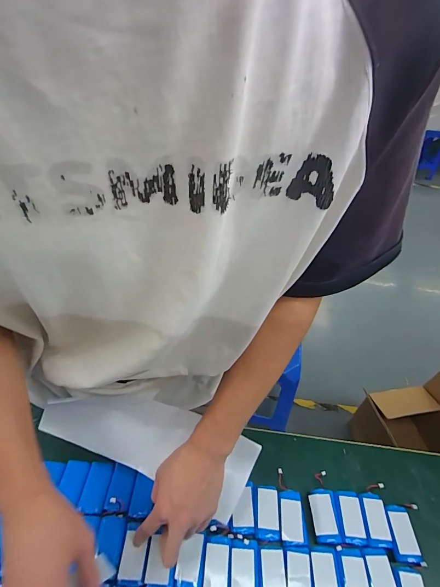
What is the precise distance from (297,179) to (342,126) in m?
0.044

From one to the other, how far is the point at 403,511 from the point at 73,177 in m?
0.612

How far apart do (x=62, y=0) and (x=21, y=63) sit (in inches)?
1.30

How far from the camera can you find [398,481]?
0.526 m

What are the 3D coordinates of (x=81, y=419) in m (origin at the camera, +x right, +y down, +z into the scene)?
(-0.189, 0.173, 0.434)

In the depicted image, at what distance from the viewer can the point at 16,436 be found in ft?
1.088

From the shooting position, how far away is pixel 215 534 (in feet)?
1.454

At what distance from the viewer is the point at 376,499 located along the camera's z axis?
1.604ft

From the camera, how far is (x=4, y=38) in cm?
13.9

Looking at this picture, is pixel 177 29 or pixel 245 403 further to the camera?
pixel 245 403

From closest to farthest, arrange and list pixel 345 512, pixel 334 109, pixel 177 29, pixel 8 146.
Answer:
pixel 177 29
pixel 8 146
pixel 334 109
pixel 345 512

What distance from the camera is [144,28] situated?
0.146m

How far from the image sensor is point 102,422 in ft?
1.436

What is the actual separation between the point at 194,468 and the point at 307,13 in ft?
1.438

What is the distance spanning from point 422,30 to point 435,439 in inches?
47.32

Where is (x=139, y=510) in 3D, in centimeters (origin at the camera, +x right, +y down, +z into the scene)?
(-11.6, 31.4, 46.1)

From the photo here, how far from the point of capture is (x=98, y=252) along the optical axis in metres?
0.230

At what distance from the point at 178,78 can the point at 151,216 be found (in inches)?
3.36

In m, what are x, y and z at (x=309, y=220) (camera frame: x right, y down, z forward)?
(0.071, -0.058, 0.253)

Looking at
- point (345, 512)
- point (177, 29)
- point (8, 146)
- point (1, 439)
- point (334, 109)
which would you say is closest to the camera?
point (177, 29)

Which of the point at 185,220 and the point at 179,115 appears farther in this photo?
the point at 185,220

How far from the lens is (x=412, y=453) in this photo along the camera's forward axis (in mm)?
569

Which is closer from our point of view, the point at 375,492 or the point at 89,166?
the point at 89,166
